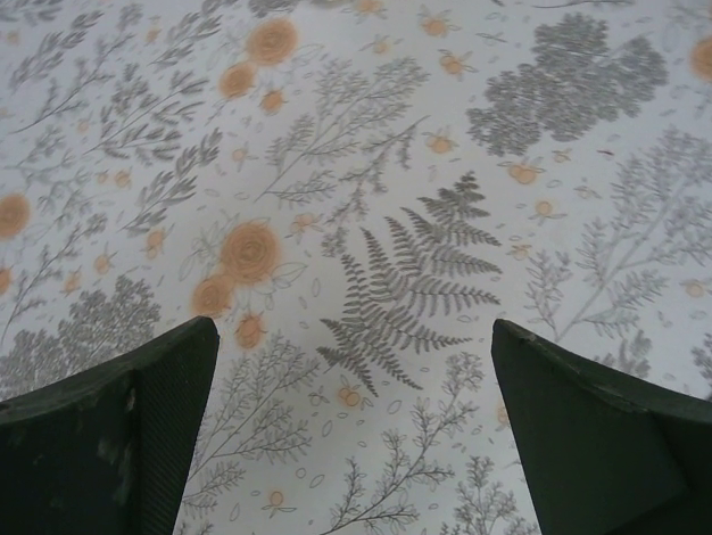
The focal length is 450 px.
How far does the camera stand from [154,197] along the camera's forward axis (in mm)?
342

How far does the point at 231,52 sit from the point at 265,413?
28.1 cm

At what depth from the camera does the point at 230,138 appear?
34.1cm

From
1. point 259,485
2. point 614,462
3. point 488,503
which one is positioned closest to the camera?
point 614,462

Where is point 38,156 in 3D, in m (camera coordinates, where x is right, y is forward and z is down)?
(-0.271, 0.372, -0.095)

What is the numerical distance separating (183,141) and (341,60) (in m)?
0.138

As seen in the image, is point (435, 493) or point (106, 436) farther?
point (435, 493)

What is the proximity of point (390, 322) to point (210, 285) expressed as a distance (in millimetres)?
132

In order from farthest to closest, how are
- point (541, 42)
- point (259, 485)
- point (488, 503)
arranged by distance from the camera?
point (541, 42)
point (259, 485)
point (488, 503)

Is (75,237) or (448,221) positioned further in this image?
(75,237)

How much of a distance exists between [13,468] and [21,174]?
40.6 cm

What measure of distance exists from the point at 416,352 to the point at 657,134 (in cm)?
20.6

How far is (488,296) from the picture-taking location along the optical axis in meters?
0.282

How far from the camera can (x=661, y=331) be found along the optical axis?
26.0 cm

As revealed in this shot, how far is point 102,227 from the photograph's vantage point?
34.5 cm

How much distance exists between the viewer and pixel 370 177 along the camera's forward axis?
31.3 cm

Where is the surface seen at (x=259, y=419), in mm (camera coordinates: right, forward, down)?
(-63, 291, 100)

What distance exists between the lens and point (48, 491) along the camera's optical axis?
67mm

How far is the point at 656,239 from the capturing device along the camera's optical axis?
10.68 inches

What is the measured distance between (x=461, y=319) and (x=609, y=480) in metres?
0.202

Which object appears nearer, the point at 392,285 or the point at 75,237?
the point at 392,285

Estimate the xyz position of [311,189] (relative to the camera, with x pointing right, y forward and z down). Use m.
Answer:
(-0.032, 0.319, -0.056)

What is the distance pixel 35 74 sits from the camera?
0.392 metres
